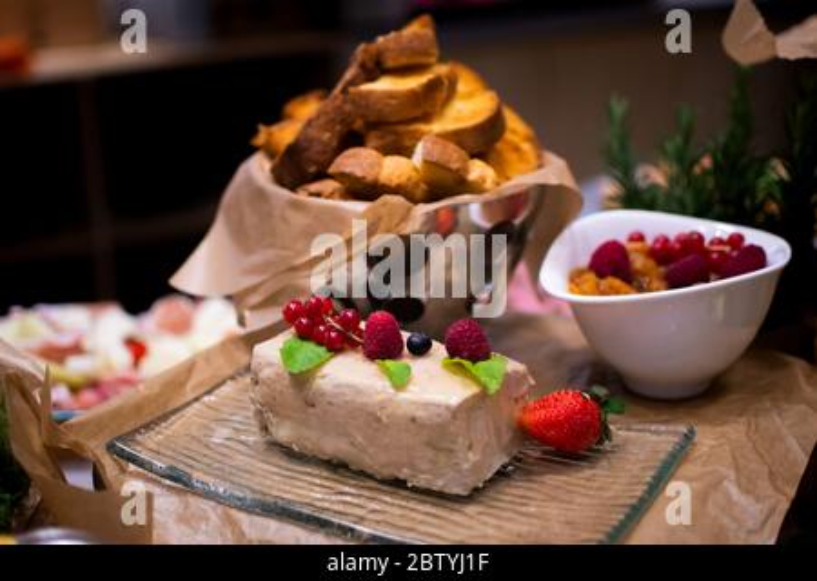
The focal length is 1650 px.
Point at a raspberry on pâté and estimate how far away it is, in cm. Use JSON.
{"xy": [382, 336], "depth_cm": 75.2}
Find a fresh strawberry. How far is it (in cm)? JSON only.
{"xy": [570, 418], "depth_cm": 75.2}
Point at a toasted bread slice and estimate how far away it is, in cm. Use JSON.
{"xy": [340, 108], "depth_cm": 87.0}
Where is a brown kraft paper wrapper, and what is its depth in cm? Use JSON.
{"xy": [295, 220], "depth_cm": 85.5}
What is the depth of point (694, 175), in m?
0.940
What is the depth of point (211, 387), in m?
0.858
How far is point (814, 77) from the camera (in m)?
0.887
